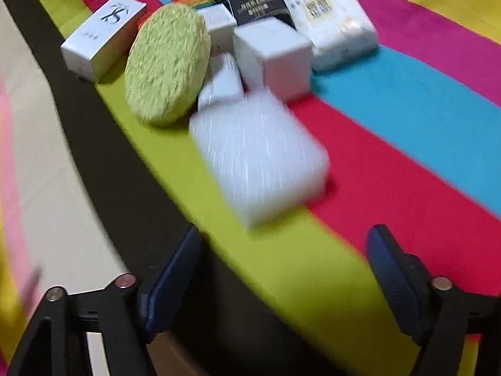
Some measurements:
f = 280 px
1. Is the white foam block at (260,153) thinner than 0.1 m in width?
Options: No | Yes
Yes
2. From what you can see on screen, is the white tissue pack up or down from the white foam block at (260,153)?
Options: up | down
up
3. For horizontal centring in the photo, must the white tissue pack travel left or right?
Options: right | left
left
